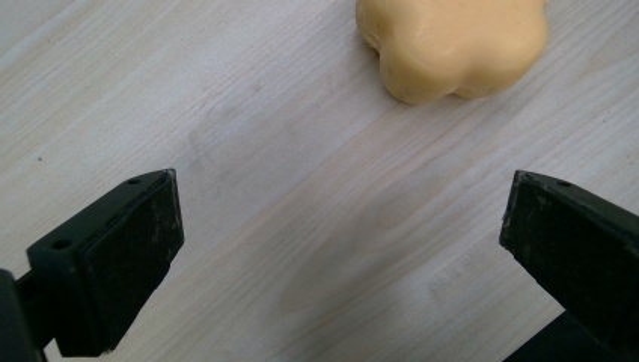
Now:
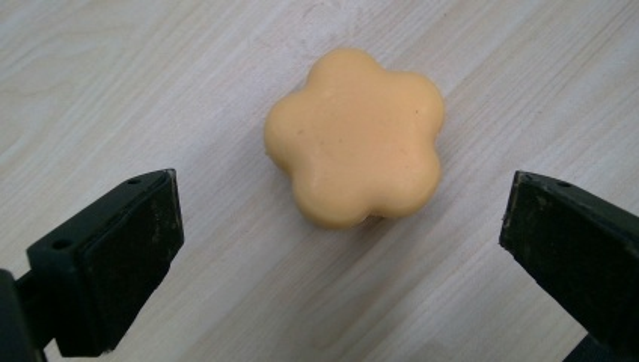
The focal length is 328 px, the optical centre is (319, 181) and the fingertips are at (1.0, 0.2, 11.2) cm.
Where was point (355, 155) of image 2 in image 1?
[464, 7]
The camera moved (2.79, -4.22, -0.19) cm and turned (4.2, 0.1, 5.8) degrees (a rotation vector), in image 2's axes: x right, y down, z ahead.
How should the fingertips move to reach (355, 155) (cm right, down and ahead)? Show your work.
Match in image 1: (464, 7)
Lens distortion: small
Without the rotation = (464, 7) rotated by (-4.2, -0.1, -5.8) degrees = (442, 24)
Shift in y = 24 - 155 = -131 px
Pixels from centre = 24 - 181 = -157 px
Depth = (focal length * move down - pixels from centre * move ahead) / shift = (328 * (-4.22) - (-157) * (-0.19)) / (-131) = (-1384.16 - 29.83) / (-131) = -1413.99 / (-131) = 10.8 cm
Right of the camera = (x - centre x) * depth / focal length = (355 - 319) * 10.8 / 328 = 1.2 cm
Down from the camera = (y - centre y) * depth / focal length = (155 - 181) * 10.8 / 328 = -0.9 cm
From the fingertips = (right, down, depth) - fingertips = (1.2, -0.9, 10.8) - (1.0, 0.2, 11.2) = (0.2, -1.1, -0.4) cm
Is that point where the fingertips would close? maybe
